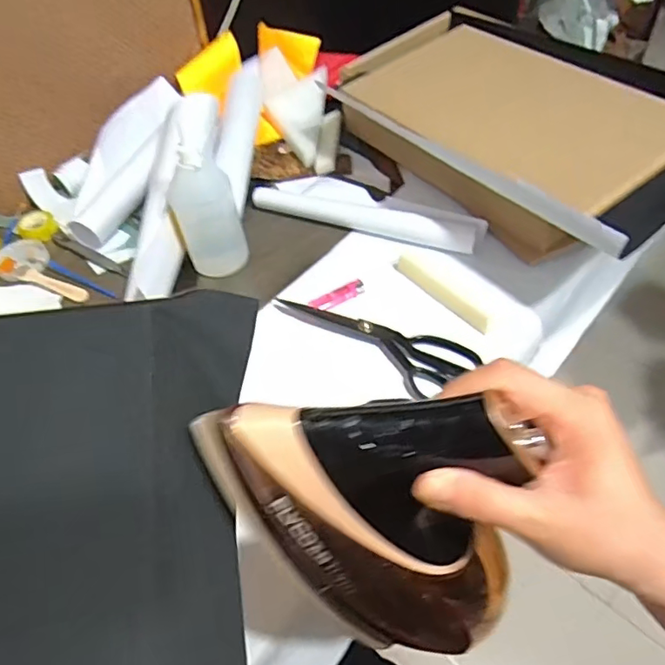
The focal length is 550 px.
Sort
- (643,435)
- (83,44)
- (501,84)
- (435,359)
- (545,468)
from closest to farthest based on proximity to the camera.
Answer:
(545,468) < (435,359) < (501,84) < (83,44) < (643,435)

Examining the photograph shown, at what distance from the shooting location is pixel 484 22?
0.839 metres

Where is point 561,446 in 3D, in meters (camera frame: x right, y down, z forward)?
(0.107, 0.053, 0.256)

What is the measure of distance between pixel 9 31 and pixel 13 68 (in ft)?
0.151

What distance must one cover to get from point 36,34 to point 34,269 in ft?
1.116

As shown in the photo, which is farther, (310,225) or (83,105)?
(83,105)

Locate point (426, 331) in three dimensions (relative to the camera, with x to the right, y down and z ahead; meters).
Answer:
(0.109, -0.002, 0.640)

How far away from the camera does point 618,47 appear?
1665 millimetres

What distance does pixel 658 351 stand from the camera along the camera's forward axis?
1.385 meters

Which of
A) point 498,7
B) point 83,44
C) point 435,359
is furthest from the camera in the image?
point 498,7

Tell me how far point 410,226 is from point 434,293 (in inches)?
4.67

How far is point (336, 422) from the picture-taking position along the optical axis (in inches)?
9.85

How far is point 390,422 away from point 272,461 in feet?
0.186

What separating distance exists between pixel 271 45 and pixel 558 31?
83.2 cm

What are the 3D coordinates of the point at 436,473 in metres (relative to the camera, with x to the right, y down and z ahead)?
(0.047, 0.063, 0.246)

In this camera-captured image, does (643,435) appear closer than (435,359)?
No

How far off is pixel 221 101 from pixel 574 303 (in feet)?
2.063

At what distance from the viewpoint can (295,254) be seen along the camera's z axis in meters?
0.746

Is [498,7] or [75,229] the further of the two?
[498,7]

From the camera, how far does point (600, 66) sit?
2.324ft

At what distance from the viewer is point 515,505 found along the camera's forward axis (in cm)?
25.3

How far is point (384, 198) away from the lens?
78.3 centimetres

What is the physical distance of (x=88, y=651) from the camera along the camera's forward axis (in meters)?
0.241
